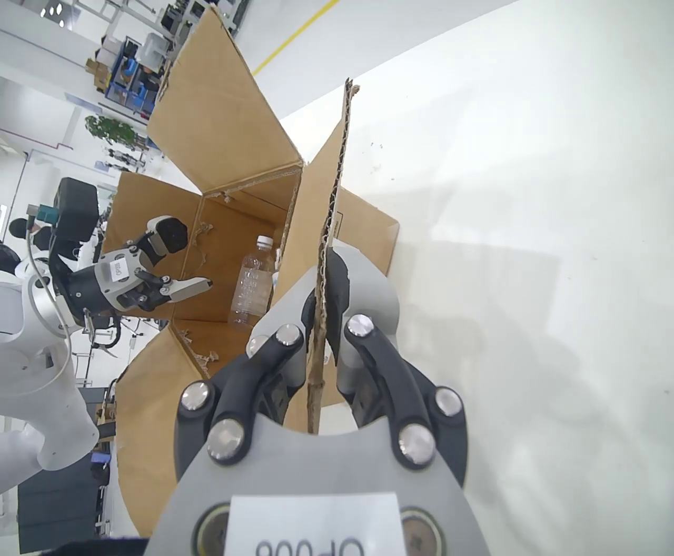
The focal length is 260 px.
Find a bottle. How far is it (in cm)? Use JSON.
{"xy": [254, 286], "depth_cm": 43.7}
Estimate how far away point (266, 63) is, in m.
2.491
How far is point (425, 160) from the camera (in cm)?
30.6
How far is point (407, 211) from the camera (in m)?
0.313
